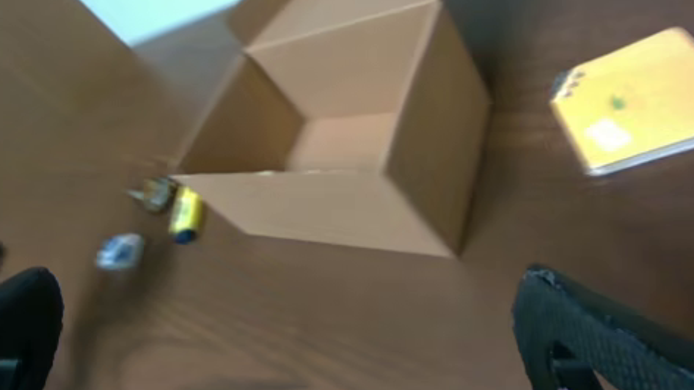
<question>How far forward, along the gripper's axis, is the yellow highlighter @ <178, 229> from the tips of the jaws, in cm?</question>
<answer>29.9</answer>
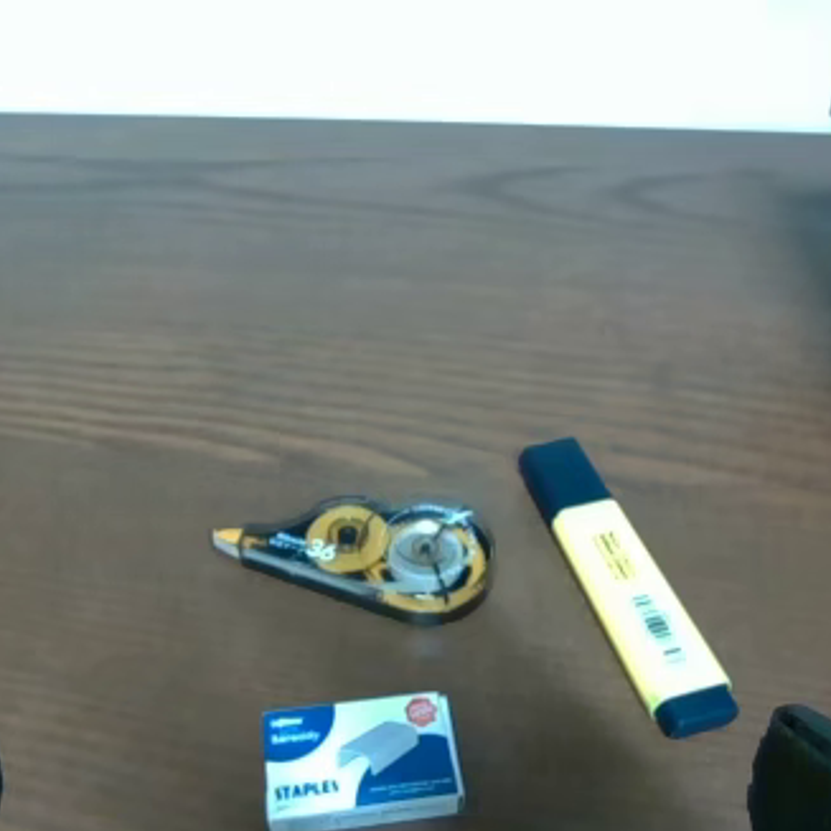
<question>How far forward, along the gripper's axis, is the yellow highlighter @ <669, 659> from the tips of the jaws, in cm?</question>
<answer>12.2</answer>
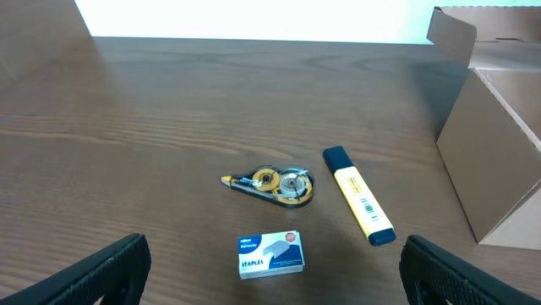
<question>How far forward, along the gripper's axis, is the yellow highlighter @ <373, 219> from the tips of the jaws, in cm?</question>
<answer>12.2</answer>
